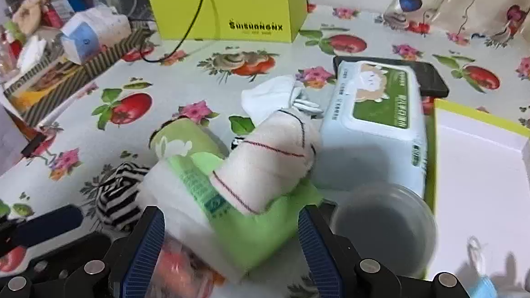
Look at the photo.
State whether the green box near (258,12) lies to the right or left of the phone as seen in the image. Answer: Left.
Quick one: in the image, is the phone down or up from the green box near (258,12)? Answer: Down.
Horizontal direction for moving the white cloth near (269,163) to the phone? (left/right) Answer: Right.
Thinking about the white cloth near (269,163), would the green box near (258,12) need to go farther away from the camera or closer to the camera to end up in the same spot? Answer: Closer.
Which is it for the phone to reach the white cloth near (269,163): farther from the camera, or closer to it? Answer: Closer.
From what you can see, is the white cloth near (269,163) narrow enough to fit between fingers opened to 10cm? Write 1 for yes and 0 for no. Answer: 1
